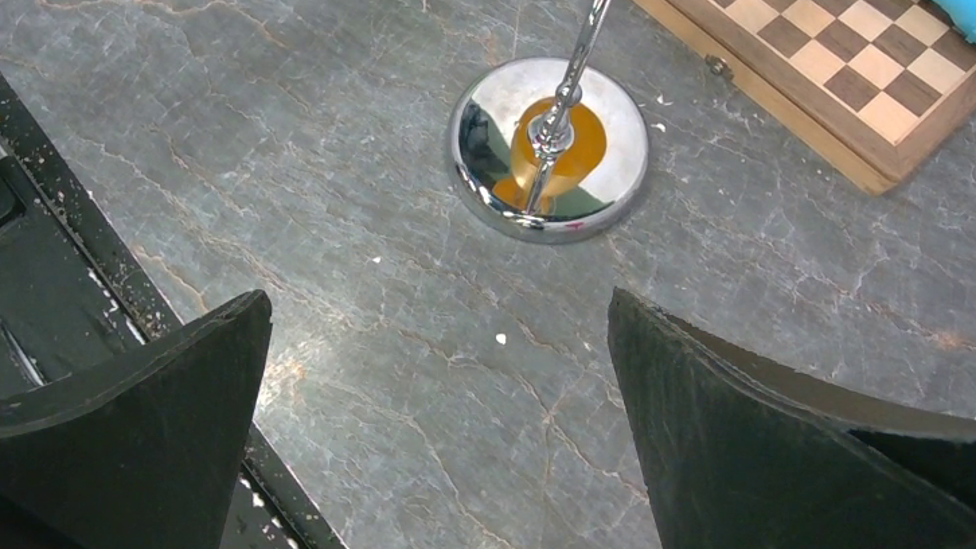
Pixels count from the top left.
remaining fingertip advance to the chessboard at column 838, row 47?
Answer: Only counting the approach direction, the chessboard at column 838, row 47 is forward of the fingertip plane by 30.2 cm.
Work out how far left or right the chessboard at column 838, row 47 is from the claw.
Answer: To be in line with the chessboard at column 838, row 47, the fingertips should slide 29.9 cm right.
